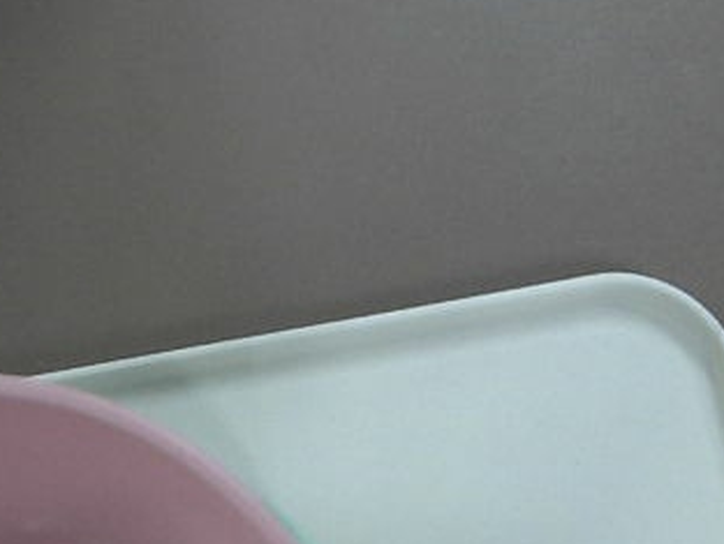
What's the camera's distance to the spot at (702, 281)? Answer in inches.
The spot at (702, 281) sits about 12.8 in away.
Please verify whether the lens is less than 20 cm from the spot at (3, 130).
no
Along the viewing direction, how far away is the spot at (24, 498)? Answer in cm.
It's about 24.8 cm away.
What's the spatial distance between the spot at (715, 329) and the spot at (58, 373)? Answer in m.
~0.195 m
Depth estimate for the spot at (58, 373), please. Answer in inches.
The depth is 12.6 in.
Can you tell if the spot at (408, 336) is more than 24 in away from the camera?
no
